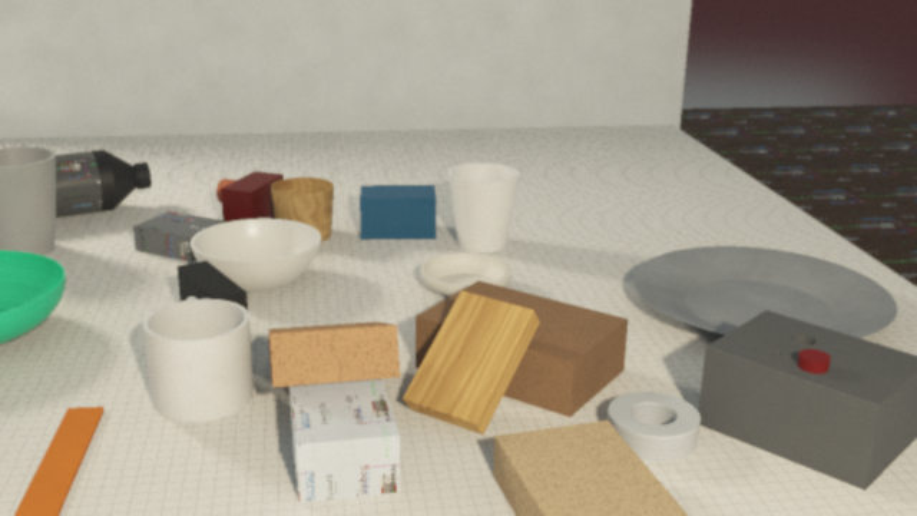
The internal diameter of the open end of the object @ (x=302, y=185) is 62mm.
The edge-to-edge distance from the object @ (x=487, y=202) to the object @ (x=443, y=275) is 57mm.
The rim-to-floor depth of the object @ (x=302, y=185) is 52mm.
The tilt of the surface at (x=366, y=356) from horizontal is 67°.
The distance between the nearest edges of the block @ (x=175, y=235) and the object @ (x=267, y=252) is 31mm.
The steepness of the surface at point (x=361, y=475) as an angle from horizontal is 90°.
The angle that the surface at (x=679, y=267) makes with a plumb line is 69°.
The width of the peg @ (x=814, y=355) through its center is 20mm.
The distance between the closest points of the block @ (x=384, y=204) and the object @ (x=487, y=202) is 18mm.
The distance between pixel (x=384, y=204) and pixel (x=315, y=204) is 71mm.
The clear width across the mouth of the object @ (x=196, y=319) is 67mm.
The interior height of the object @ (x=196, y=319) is 60mm.
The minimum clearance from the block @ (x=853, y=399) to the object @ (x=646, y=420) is 10mm.
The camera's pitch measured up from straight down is 69°.
